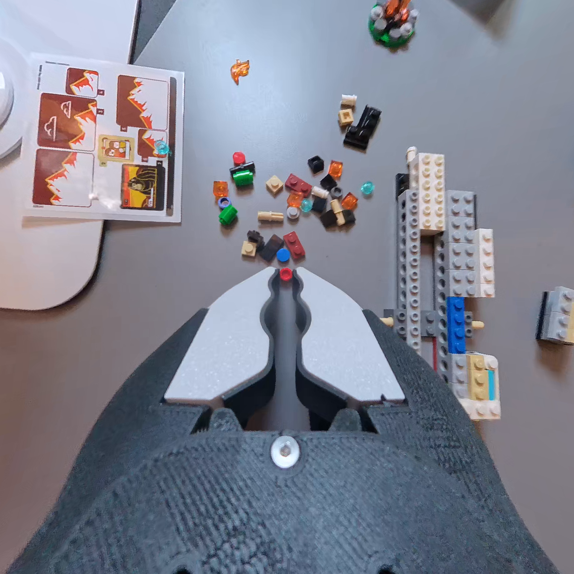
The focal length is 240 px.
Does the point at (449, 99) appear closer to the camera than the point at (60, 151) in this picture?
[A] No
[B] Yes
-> A
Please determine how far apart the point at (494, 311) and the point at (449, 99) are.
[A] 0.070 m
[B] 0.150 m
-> B
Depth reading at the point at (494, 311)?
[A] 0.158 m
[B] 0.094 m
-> A
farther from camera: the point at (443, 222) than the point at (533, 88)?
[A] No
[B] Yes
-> A
